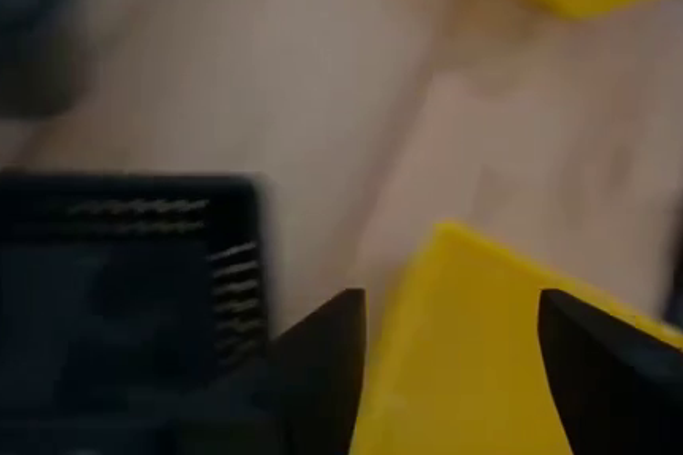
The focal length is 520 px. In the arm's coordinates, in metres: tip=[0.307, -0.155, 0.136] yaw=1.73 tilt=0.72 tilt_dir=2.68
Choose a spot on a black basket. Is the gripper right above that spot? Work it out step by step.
Black basket: pixel (75, 278)
Where the gripper would land: (295, 327)
Offset right in the image ≈ -0.087 m
Offset up in the image ≈ 0.017 m
Image right, in the arm's axes = (cos(yaw), sin(yaw)) = (cos(1.73), sin(1.73)) = (-0.159, 0.987)
Image up, in the arm's axes = (-sin(yaw), cos(yaw)) = (-0.987, -0.159)
Move = offset right * image right + offset up * image up = -0.087 * (-0.159, 0.987) + 0.017 * (-0.987, -0.159) = (-0.003, -0.089) m
Goal = tip + move = (0.307, -0.155) + (-0.003, -0.089) = (0.304, -0.244) m
Distance to move = sqrt((-0.003)^2 + (-0.089)^2) = 0.089 m
Lined up (within 0.02 m)? 0.089 >= 0.02, so no
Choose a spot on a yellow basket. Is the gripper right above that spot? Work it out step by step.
Yellow basket: pixel (454, 330)
Where the gripper would land: (295, 327)
Offset right in the image ≈ 0.081 m
Offset up in the image ≈ -0.001 m
Image right, in the arm's axes = (cos(yaw), sin(yaw)) = (cos(1.73), sin(1.73)) = (-0.159, 0.987)
Image up, in the arm's axes = (-sin(yaw), cos(yaw)) = (-0.987, -0.159)
Move = offset right * image right + offset up * image up = 0.081 * (-0.159, 0.987) + (-0.001) * (-0.987, -0.159) = (-0.012, 0.080) m
Goal = tip + move = (0.307, -0.155) + (-0.012, 0.080) = (0.295, -0.075) m
Distance to move = sqrt((-0.012)^2 + 0.080^2) = 0.081 m
Lined up (within 0.02 m)? 0.081 >= 0.02, so no
